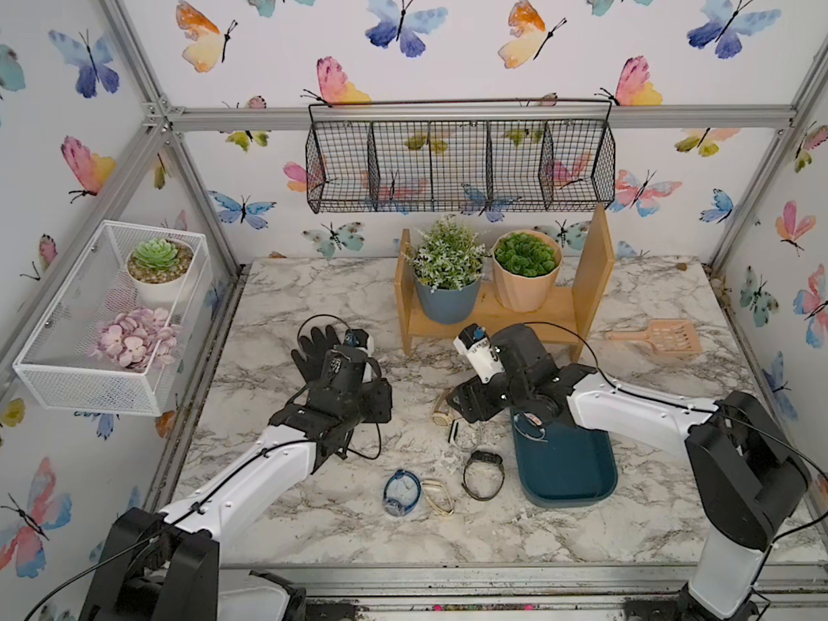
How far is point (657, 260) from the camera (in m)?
1.24
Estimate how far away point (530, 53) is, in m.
0.89
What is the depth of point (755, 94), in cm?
94.3
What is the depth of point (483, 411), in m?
0.81
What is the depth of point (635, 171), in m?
1.08
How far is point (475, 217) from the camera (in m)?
1.19
